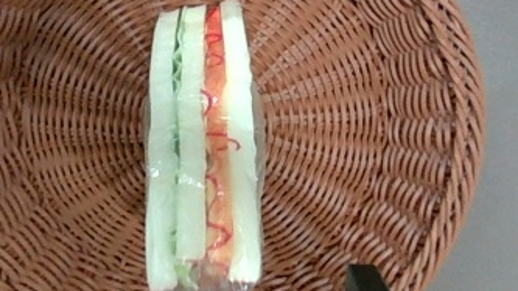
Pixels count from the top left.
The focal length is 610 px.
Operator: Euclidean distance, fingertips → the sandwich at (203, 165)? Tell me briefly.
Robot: roughly 10.4 cm
